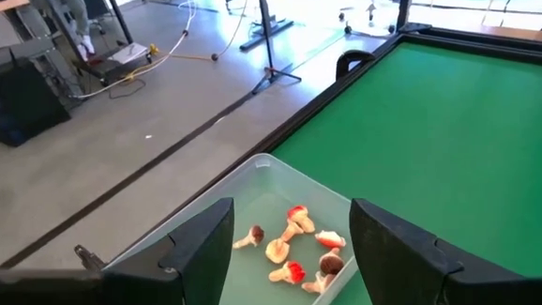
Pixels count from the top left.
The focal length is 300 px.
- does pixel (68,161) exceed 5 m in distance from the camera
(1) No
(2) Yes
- 1
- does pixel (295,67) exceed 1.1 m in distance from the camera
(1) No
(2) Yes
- 2
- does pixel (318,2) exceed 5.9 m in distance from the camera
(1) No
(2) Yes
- 1
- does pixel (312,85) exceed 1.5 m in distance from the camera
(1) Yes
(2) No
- 1
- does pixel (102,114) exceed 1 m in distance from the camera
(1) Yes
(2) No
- 1
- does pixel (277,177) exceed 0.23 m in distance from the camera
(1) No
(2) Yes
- 2
